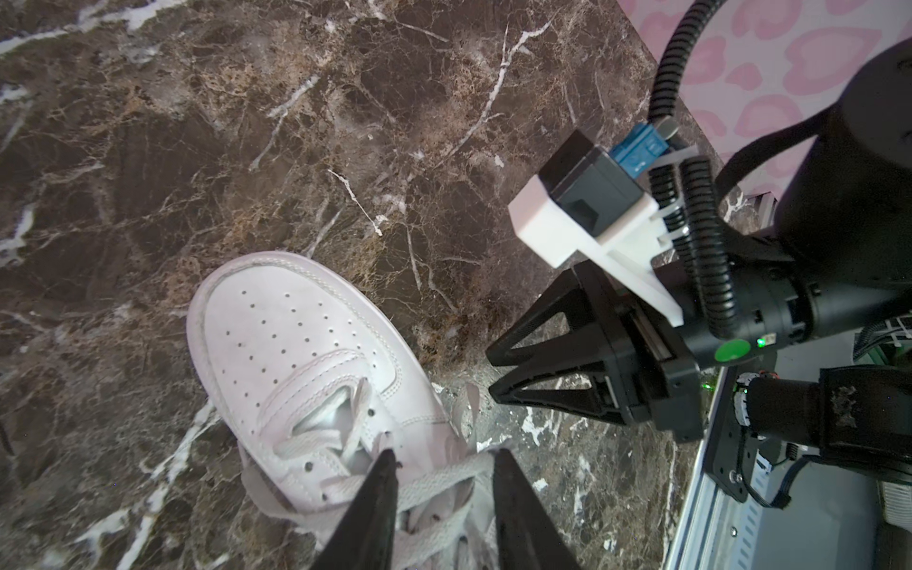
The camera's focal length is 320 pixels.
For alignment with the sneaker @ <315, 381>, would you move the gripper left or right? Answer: left
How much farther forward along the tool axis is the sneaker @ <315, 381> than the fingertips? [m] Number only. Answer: 0.049
